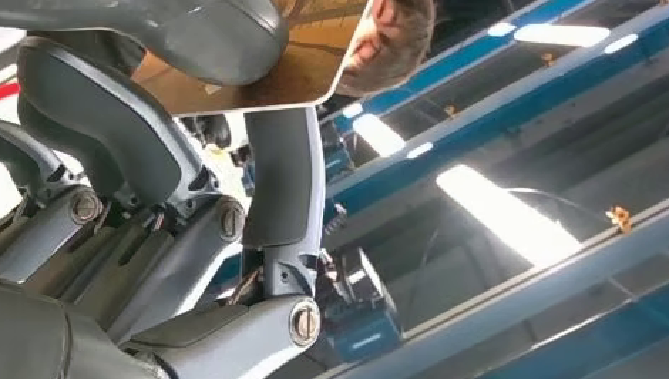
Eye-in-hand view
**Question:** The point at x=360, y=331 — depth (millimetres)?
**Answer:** Approx. 2436 millimetres

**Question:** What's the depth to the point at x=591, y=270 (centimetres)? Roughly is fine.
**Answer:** Approx. 264 centimetres

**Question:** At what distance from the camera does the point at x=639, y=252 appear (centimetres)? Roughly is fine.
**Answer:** Approx. 264 centimetres

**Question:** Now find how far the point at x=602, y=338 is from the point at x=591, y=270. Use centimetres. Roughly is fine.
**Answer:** Approx. 28 centimetres

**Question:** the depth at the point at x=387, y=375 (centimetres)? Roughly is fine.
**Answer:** Approx. 264 centimetres

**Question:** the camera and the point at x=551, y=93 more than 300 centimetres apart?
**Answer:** Yes

